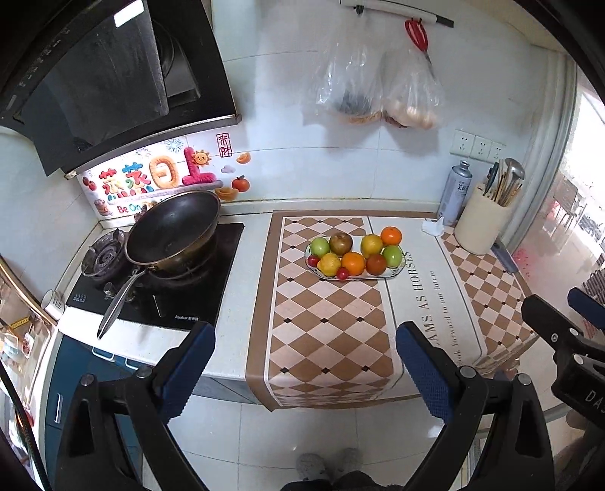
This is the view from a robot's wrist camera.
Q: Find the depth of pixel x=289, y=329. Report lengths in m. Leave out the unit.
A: 0.510
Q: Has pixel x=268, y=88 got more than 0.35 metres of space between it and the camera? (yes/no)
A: yes
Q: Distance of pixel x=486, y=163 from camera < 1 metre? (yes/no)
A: yes
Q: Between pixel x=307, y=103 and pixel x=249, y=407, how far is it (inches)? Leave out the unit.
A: 53.0
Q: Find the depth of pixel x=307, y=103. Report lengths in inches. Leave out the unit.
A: 21.6
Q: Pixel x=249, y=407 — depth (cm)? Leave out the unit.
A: 101.2
